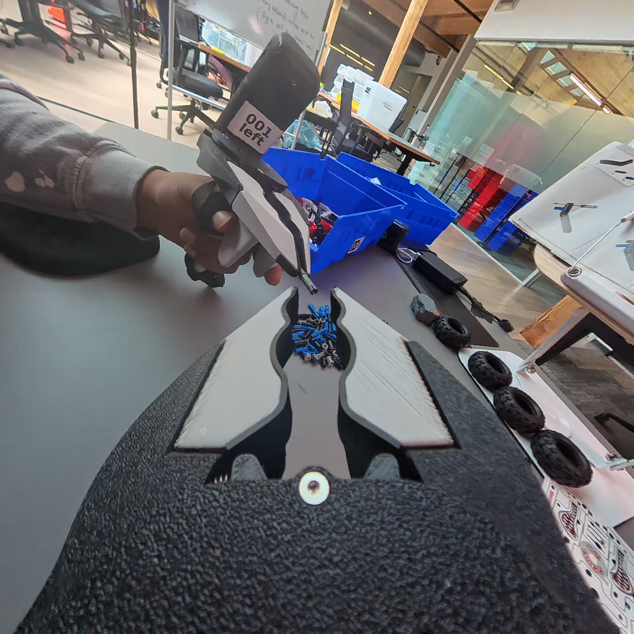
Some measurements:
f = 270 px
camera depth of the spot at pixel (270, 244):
16.4cm
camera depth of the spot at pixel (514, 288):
323.2cm
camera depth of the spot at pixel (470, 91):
464.3cm
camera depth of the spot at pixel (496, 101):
420.1cm
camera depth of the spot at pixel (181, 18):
224.4cm
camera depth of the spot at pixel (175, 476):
5.7cm
